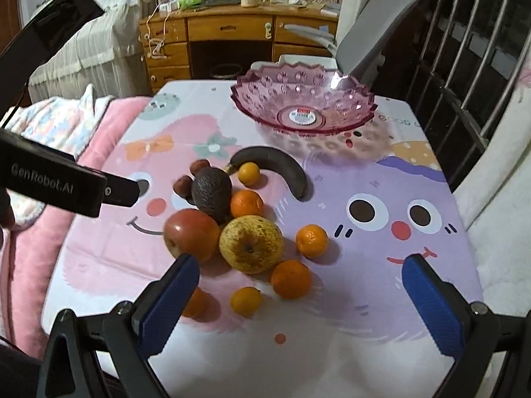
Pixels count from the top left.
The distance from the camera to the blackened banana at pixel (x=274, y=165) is 0.38 m.
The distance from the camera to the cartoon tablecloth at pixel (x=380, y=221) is 0.35 m.
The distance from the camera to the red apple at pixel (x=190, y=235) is 0.25 m.
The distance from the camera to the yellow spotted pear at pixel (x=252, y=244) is 0.25 m.
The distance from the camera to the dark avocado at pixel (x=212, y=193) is 0.30 m.
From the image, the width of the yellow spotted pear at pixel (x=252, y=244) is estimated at 0.07 m.
